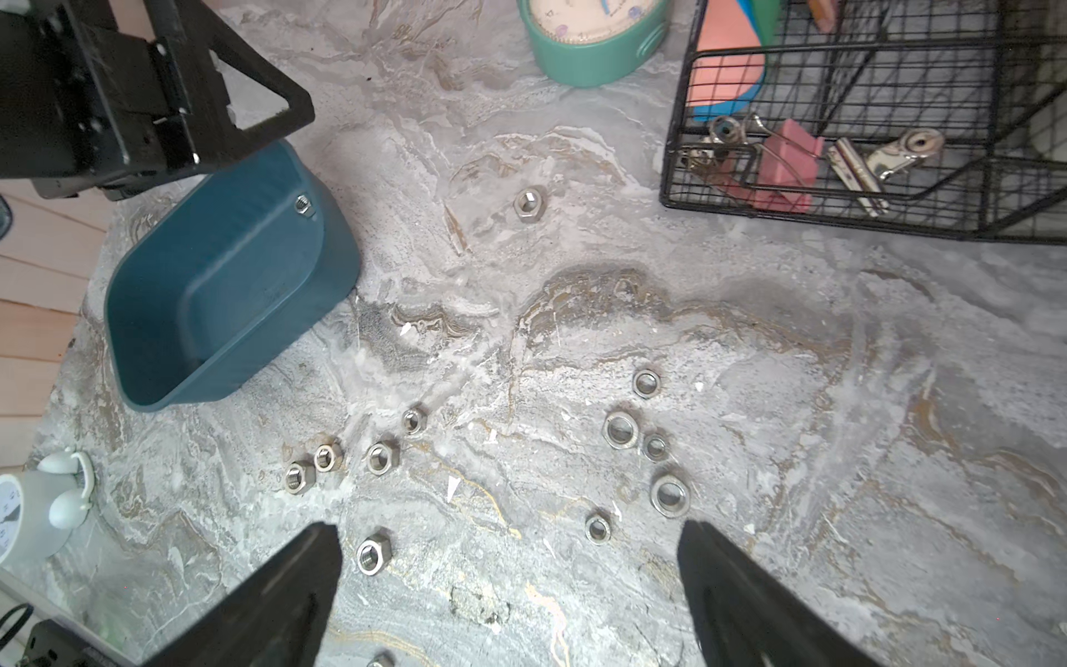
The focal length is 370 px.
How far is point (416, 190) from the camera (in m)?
0.368
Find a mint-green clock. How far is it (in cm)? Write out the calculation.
Location: (594, 40)
Edges: (531, 43), (659, 43)
Size in pixels = 659 - 531 = 128 px
True size ≈ 10.5 cm
Depth = focal length × true size / size in pixels = 370 × 10.5 / 128 = 30.4 cm
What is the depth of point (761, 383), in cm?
25.1
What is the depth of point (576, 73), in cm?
32.0
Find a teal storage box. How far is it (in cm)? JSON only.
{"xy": [228, 281], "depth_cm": 41.3}
